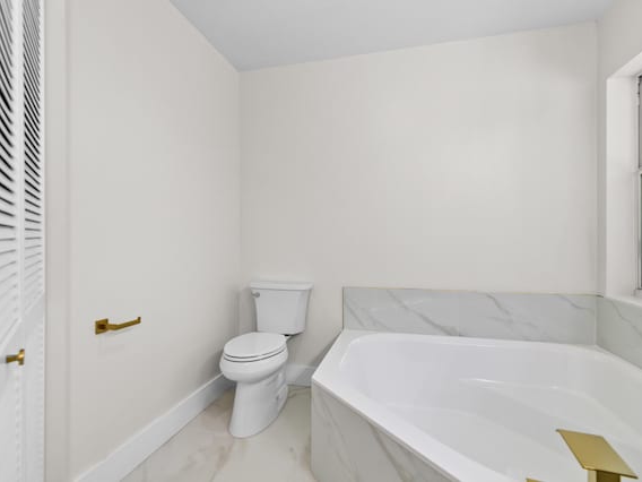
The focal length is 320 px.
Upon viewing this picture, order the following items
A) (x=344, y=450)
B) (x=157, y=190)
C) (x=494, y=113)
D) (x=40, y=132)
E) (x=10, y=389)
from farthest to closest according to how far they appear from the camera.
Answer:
(x=494, y=113) → (x=157, y=190) → (x=344, y=450) → (x=40, y=132) → (x=10, y=389)

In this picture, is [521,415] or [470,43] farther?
[470,43]

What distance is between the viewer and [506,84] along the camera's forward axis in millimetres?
2082

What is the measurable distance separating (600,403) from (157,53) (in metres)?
2.97

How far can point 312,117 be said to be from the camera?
2.41 metres

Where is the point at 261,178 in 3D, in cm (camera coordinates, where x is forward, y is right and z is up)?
(251, -47, 50)

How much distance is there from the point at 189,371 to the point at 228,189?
1.29 m

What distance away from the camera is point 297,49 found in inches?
87.8

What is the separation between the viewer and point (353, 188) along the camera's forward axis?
2336 millimetres

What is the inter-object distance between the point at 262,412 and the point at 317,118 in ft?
6.65

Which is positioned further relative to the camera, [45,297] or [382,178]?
[382,178]

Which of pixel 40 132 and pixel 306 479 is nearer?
pixel 40 132

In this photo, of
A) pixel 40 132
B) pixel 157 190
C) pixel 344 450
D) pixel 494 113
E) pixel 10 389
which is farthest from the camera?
pixel 494 113

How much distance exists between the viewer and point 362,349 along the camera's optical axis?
204cm

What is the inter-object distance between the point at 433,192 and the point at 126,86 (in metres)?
1.88

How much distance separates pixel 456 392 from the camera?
191cm

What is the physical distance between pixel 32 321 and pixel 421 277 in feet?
6.67

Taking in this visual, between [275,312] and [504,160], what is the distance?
1.87m

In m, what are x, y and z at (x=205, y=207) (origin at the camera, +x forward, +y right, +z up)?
(2.11, -0.78, 0.22)

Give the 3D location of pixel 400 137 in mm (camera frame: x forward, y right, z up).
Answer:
(2253, 558, 729)

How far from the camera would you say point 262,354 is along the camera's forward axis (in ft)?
5.91

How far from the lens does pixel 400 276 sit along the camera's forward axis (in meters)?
2.27

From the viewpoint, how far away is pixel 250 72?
252 centimetres
